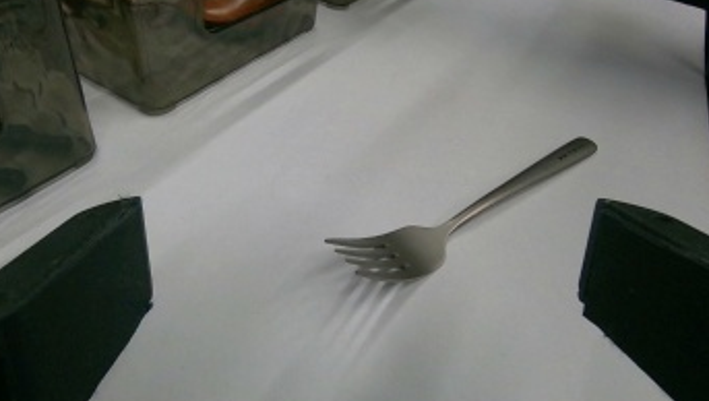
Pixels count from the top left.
Q: the depth at the white table seen at 528,71? Use a full sentence.
A: Relative to the camera, the white table seen at 528,71 sits at a depth of 0.315 m.
Q: The spot at pixel 681,199 or the spot at pixel 52,77, which one's closer? Use a full sentence.
A: Between the spot at pixel 52,77 and the spot at pixel 681,199, the one more in the foreground is the spot at pixel 52,77.
Q: How far from the camera would you say the fork seen at 445,236 is? Use a full sentence.
A: Measured from the camera, the fork seen at 445,236 is 0.194 m away.
Q: Kindly provide the distance between the white table seen at 528,71 and the fork seen at 445,236. Use a full sentence.
A: The real-world distance between the white table seen at 528,71 and the fork seen at 445,236 is approximately 0.179 m.
Q: What's the camera depth reading for the spot at pixel 645,203? Use a full sentence.
A: The z-distance from the camera to the spot at pixel 645,203 is 0.234 m.
Q: Find the distance between the spot at pixel 230,147 and the camera. Use a full sentence.
A: The spot at pixel 230,147 lies at roughly 0.212 m from the camera.
